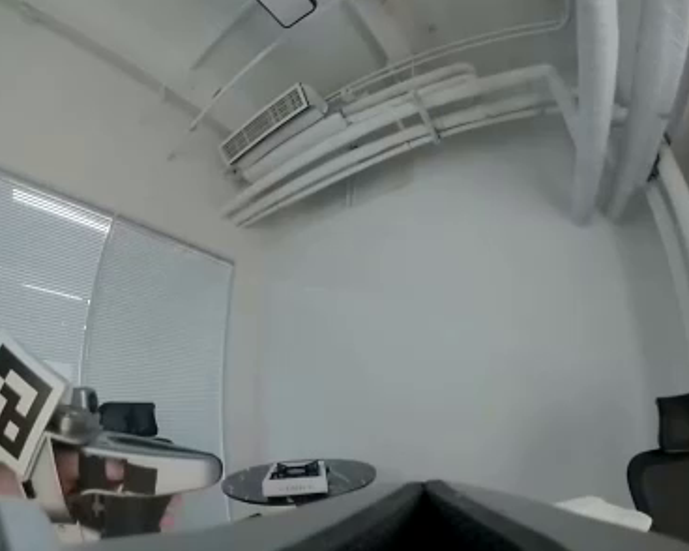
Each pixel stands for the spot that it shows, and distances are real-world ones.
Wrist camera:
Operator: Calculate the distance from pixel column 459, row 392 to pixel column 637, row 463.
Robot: Around 1.09 metres.
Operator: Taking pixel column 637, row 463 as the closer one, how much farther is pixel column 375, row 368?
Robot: Approximately 1.47 metres.
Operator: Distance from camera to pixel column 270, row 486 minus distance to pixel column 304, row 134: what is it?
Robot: Estimated -1.17 metres.
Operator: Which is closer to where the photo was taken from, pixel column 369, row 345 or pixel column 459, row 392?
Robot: Pixel column 459, row 392.
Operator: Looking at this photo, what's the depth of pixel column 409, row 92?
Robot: It's 1.78 metres away.
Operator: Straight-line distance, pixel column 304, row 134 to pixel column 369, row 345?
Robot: That's roughly 1.61 metres.
